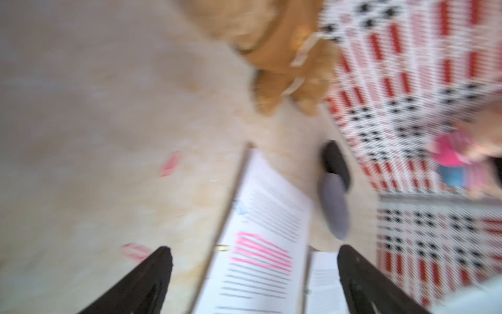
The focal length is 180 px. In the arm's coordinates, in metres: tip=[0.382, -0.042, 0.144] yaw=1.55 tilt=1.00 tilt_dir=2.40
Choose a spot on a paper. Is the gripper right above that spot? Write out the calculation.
Paper: pixel (257, 267)
Where the gripper would land: (166, 227)
Error right in the image ≈ 0.134 m
Error up in the image ≈ -0.067 m
Image right, in the arm's axes = (cos(yaw), sin(yaw)) = (cos(1.55), sin(1.55)) = (0.021, 1.000)
Image up, in the arm's axes = (-sin(yaw), cos(yaw)) = (-1.000, 0.021)
Move = error right · image right + error up · image up = 0.134 · (0.021, 1.000) + (-0.067) · (-1.000, 0.021) = (0.070, 0.133) m
New position = tip + move = (0.382, -0.042) + (0.070, 0.133) = (0.452, 0.091) m
Length of the move = √(0.070² + 0.133²) = 0.150 m
Lined up (within 0.02 m)? 0.150 ≥ 0.02, so no
